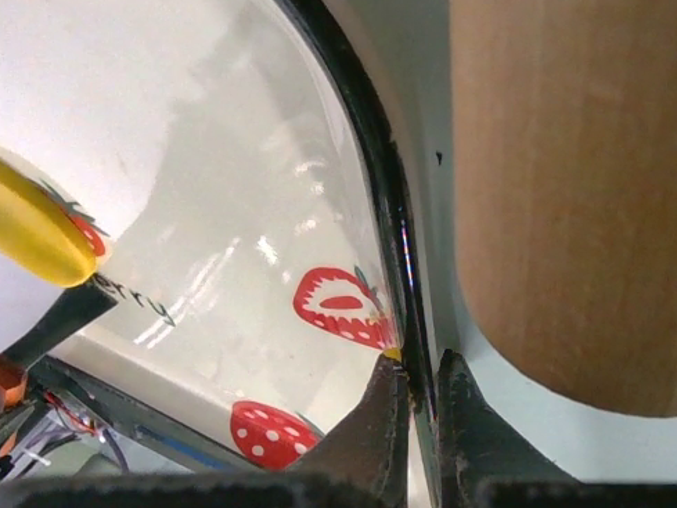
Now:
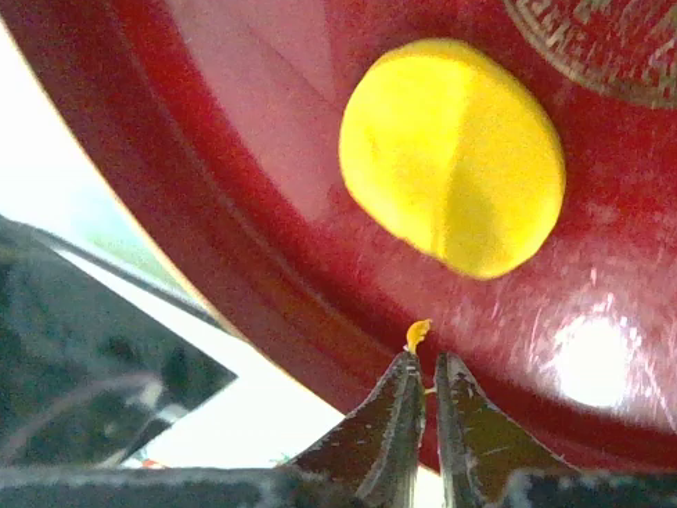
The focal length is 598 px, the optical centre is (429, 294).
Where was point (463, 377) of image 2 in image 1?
on the gripper
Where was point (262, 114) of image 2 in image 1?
out of view
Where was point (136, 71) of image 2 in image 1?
out of view
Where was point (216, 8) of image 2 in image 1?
out of view
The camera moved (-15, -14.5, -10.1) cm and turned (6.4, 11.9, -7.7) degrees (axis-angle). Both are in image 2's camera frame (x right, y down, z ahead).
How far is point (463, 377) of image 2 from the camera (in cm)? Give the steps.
Same point in image 1: it moves with the camera, so can't triangulate
Depth ≈ 12.3 cm
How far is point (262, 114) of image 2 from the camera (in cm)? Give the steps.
Same point in image 1: out of view, so can't triangulate
Depth ≈ 15.5 cm
